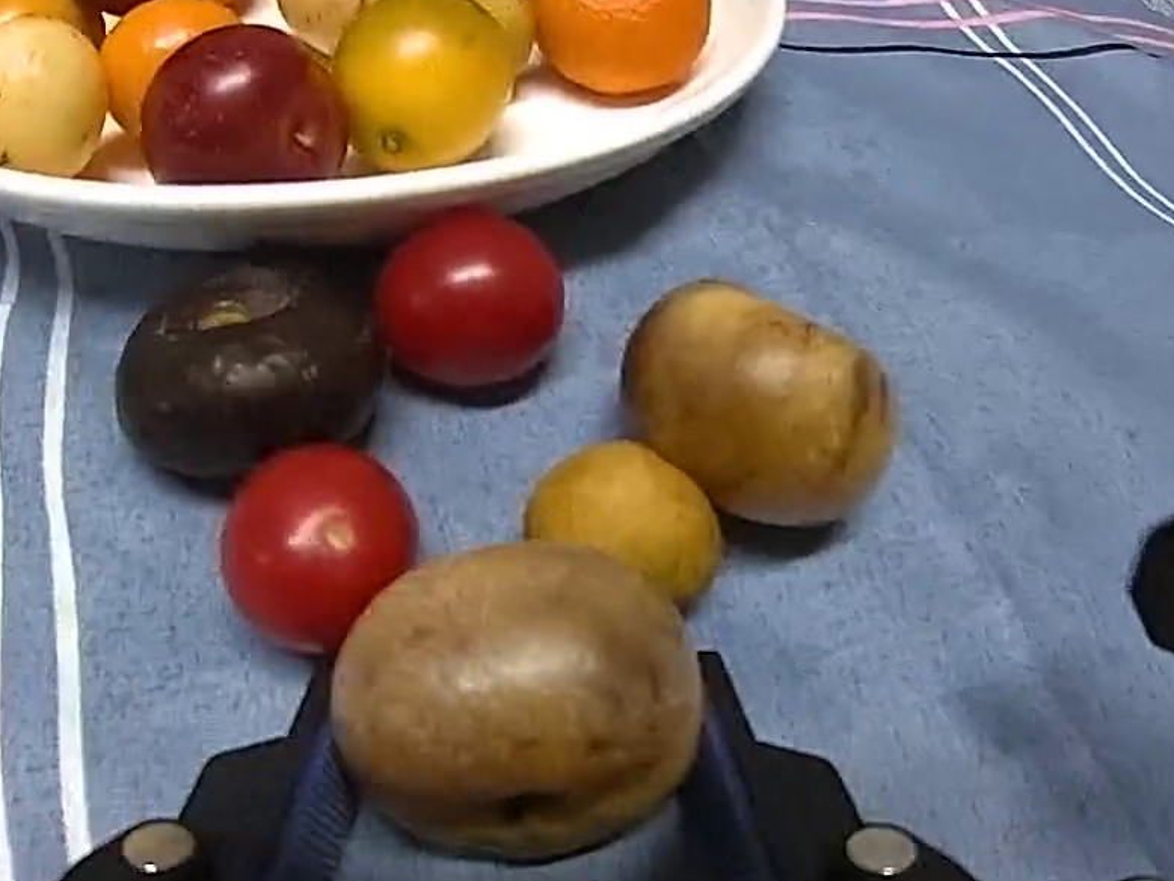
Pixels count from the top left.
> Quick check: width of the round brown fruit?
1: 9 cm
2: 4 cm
2
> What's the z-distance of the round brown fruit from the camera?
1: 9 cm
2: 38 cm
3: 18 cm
1
